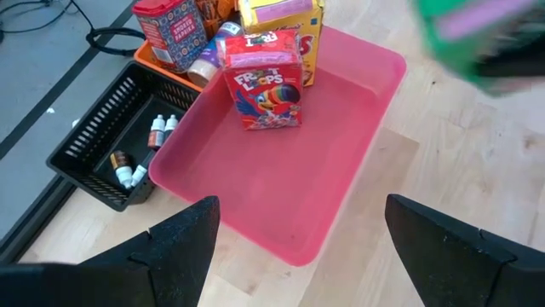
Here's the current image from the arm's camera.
Q1. The black basket at x=142, y=90 would end up on which side, right or left, if the picture were turned through 180°? Format: JSON
A1. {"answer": "right"}

Q2. To get the black basket at x=142, y=90 out of the picture by the longest sideways route, do I slide it left or right? Format: JSON
A2. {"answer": "right"}

